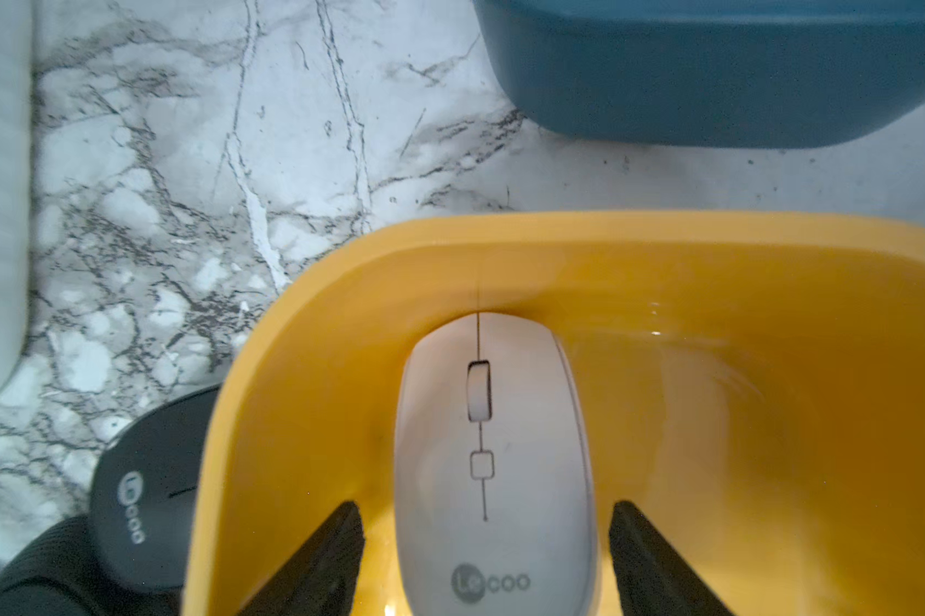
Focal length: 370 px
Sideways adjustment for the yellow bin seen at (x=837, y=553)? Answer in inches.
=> right by 3.9 in
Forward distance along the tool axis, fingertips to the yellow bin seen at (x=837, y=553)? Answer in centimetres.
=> roughly 0.5 cm
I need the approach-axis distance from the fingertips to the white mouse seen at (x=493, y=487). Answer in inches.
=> roughly 0.2 in
